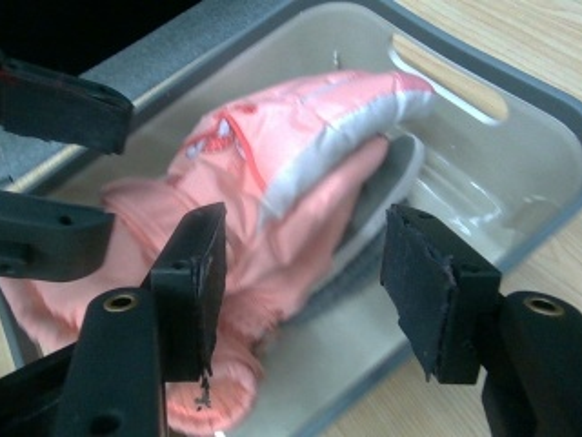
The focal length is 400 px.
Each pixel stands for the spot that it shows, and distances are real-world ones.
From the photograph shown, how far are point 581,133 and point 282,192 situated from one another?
13.1cm

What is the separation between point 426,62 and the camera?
23.0cm

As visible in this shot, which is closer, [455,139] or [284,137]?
[284,137]

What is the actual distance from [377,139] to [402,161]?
53 millimetres

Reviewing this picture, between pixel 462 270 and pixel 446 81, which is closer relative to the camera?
pixel 462 270

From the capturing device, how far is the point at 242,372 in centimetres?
15.6

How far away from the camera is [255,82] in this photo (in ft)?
0.872

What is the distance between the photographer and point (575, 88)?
283 mm

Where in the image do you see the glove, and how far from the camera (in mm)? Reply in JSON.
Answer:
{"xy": [291, 144], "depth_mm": 161}

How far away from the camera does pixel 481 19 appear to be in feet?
1.072

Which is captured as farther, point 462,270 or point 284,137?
point 284,137

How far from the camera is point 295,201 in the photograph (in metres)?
0.162

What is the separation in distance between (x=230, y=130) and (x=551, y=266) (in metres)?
0.198

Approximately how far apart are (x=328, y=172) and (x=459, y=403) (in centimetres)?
14.4

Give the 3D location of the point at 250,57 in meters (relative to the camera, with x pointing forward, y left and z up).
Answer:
(0.250, 0.026, 0.103)

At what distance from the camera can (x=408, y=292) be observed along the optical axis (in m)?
0.087

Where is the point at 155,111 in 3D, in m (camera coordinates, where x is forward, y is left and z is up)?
(0.234, 0.082, 0.064)

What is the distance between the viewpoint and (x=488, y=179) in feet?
0.811
